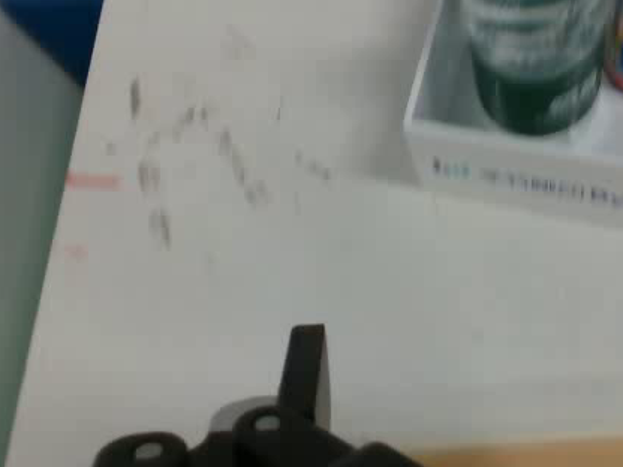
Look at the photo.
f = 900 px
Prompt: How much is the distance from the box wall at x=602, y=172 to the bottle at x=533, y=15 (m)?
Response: about 0.084 metres

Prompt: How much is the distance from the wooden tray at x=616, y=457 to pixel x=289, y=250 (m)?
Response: about 0.191 metres

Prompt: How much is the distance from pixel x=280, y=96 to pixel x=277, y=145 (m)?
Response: about 0.029 metres

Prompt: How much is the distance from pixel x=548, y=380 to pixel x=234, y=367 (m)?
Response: about 0.158 metres

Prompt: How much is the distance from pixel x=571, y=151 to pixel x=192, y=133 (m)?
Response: about 0.219 metres

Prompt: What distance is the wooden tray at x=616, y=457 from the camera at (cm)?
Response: about 41.3 centimetres

